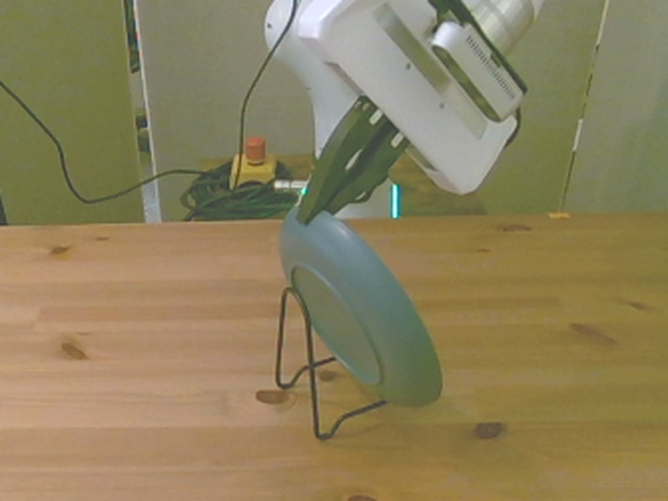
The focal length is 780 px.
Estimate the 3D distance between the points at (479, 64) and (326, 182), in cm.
14.6
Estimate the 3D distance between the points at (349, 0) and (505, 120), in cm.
17.2
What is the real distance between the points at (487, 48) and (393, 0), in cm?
8.0
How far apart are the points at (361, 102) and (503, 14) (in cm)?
11.5
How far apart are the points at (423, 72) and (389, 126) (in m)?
0.045
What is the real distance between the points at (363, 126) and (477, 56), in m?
0.098
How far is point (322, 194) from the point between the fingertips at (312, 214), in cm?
2.1
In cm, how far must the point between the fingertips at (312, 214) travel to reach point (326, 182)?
2.8
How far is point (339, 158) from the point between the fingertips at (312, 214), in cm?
4.7
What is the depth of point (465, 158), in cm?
61.3
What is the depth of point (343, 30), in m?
0.540
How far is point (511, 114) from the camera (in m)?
0.617
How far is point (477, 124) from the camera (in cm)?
61.1
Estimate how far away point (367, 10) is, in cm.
54.3
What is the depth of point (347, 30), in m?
0.542
